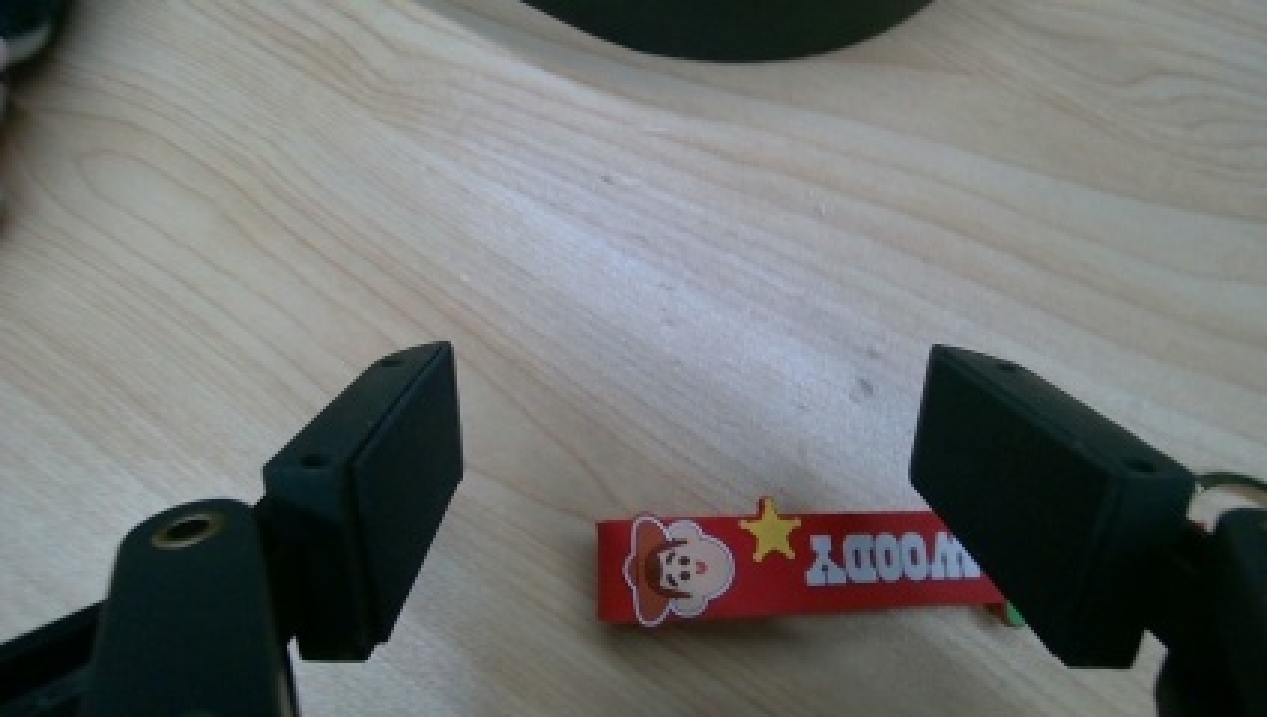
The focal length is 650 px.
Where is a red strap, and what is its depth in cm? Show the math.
Position in the image: (766, 563)
Edge pixels: (795, 516), (801, 614)
Span in pixels = √((801 - 795)² + (614 - 516)²) = 98 px
True span ≈ 1.5 cm
Distance from the camera = focal length · true span / span in pixels = 650 · 1.5 / 98 = 9.9 cm
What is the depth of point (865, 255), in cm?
14.0
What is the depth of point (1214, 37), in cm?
16.1
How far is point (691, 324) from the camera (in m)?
0.135
